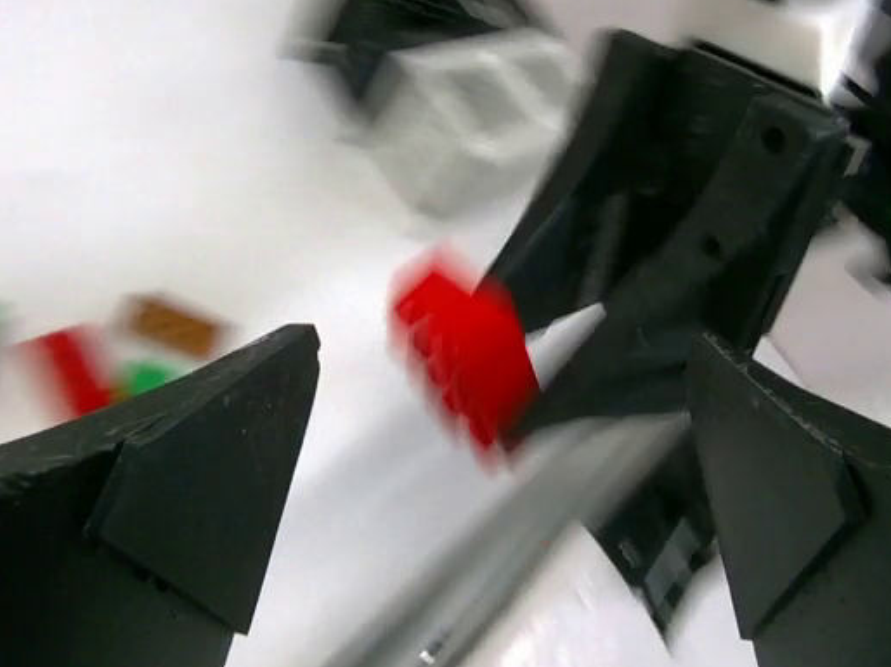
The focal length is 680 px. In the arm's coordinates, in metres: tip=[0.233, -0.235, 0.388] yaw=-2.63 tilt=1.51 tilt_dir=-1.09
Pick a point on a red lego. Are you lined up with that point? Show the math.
Red lego: at (465, 336)
Where the gripper would land if it went straight down: (181, 595)
Error right in the image ≈ 0.006 m
Error up in the image ≈ 0.017 m
Image right, in the arm's axes = (cos(yaw), sin(yaw)) = (cos(-2.63), sin(-2.63)) = (-0.872, -0.490)
Image up, in the arm's axes = (-sin(yaw), cos(yaw)) = (0.490, -0.872)
Move = error right * image right + error up * image up = 0.006 * (-0.872, -0.490) + 0.017 * (0.490, -0.872) = (0.003, -0.018) m
Goal = tip + move = (0.233, -0.235) + (0.003, -0.018) = (0.236, -0.253) m
Length of the move = sqrt(0.003^2 + (-0.018)^2) = 0.018 m
Lined up (within 0.02 m)? 0.018 < 0.02, so yes
